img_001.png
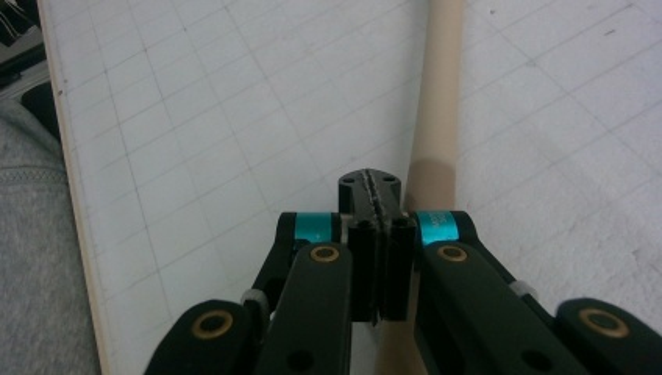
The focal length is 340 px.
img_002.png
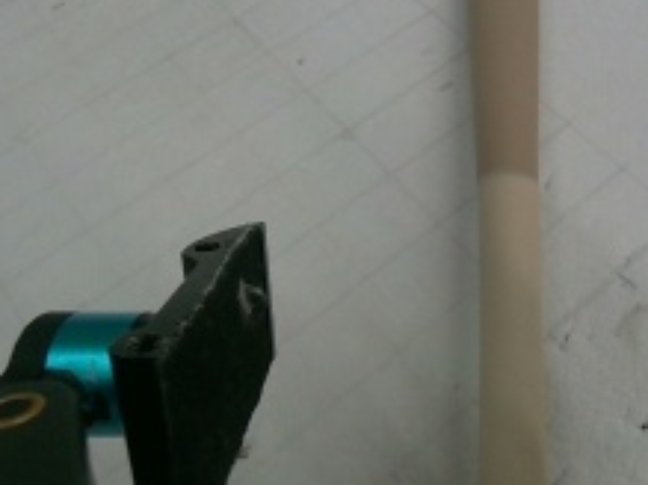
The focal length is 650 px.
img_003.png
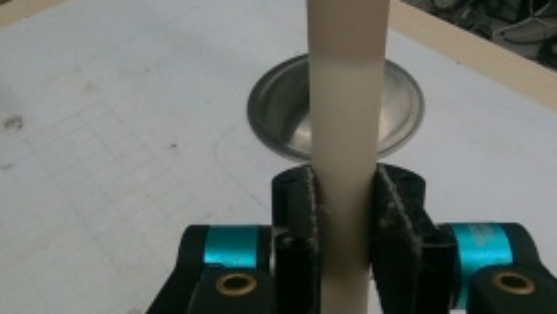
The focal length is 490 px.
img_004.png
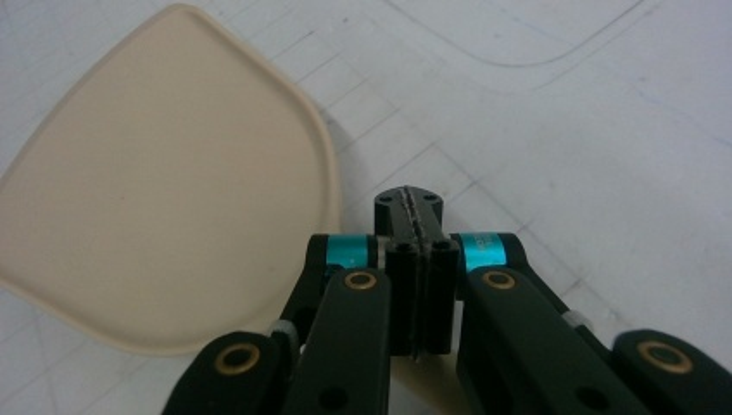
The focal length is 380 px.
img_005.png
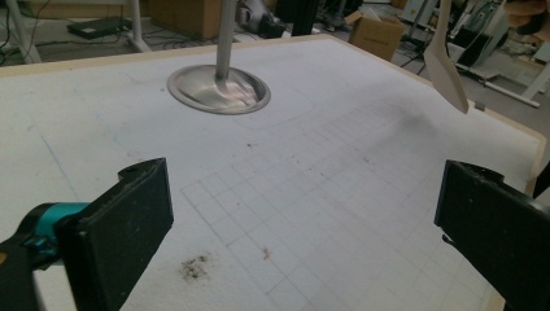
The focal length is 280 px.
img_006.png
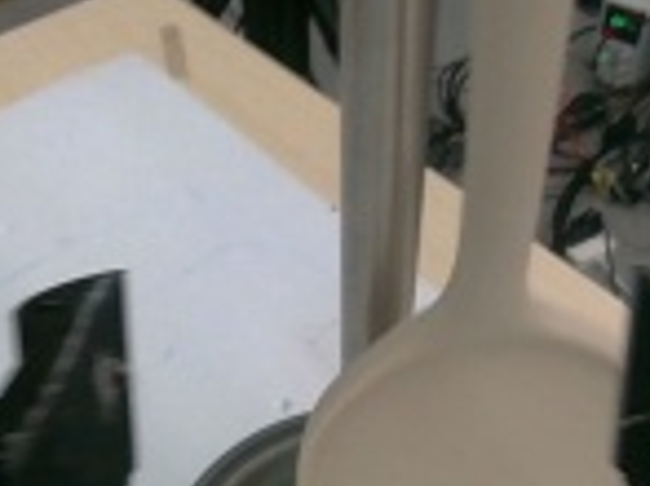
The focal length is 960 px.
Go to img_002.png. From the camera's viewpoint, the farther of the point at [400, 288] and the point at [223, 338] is the point at [400, 288].
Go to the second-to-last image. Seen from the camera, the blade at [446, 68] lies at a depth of 39.4 centimetres.
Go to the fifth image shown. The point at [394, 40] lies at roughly 253.9 centimetres from the camera.
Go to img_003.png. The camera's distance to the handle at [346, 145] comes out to 9.6 centimetres.
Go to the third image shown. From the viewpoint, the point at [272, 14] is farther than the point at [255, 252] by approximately 44.2 centimetres.
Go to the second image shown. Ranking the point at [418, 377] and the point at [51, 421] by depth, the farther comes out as the point at [418, 377].
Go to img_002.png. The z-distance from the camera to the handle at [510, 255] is 14.9 centimetres.
